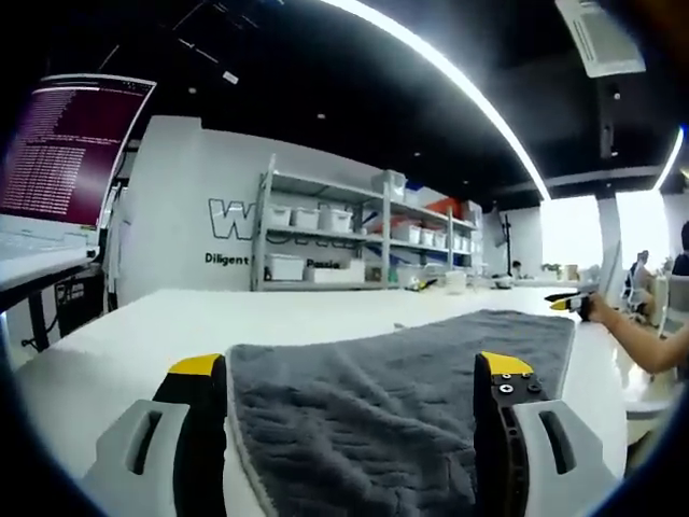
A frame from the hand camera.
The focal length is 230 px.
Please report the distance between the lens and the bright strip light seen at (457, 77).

around 4.6 feet

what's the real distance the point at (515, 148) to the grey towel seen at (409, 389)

around 11.6 feet

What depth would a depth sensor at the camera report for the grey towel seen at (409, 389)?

around 0.7 feet

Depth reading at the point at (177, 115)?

around 5.9 feet

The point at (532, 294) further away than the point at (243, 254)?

no

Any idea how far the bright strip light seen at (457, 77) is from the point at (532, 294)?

around 6.2 feet

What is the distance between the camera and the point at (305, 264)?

around 9.7 feet

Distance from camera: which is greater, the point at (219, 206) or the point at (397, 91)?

the point at (219, 206)

